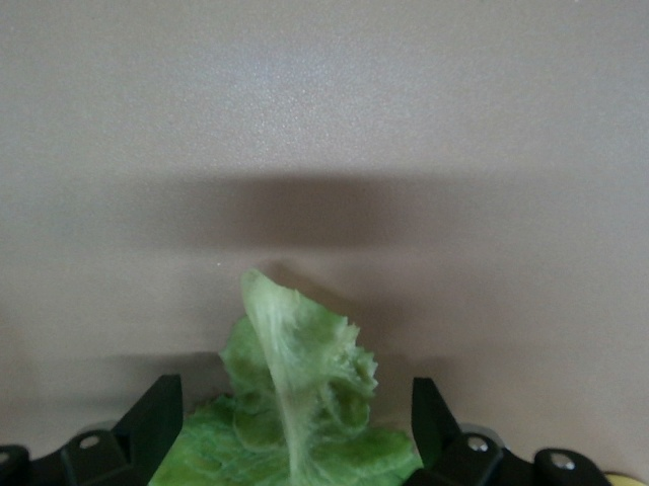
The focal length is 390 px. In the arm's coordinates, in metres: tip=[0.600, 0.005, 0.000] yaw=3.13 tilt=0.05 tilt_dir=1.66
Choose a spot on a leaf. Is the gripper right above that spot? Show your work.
Leaf: pixel (299, 405)
Spot straight below the gripper: (301, 387)
Offset right in the image ≈ 0.000 m
Offset up in the image ≈ 0.002 m
Image right, in the arm's axes = (cos(yaw), sin(yaw)) = (cos(3.13), sin(3.13)) = (-1.000, 0.012)
Image up, in the arm's axes = (-sin(yaw), cos(yaw)) = (-0.012, -1.000)
Move = offset right × image right + offset up × image up = 0.000 × (-1.000, 0.012) + 0.002 × (-0.012, -1.000) = (0.000, -0.002) m
Target = tip + move = (0.600, 0.005) + (0.000, -0.002) = (0.600, 0.003) m
Distance to move = √(0.000² + (-0.002)²) = 0.002 m
Lined up (within 0.02 m)? 0.002 < 0.02, so yes
